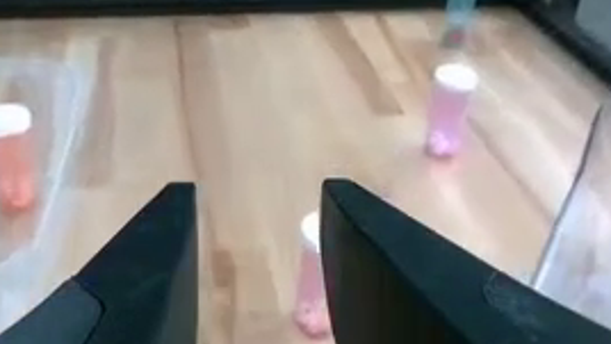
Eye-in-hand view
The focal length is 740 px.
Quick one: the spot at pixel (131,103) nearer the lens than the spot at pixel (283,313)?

no

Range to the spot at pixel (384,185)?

48.9 cm

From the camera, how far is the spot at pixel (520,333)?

6.8 cm

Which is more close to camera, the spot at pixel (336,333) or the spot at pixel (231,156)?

the spot at pixel (336,333)

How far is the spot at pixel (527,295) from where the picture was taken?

7.6 cm

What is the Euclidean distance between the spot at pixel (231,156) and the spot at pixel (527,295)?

43.0 cm

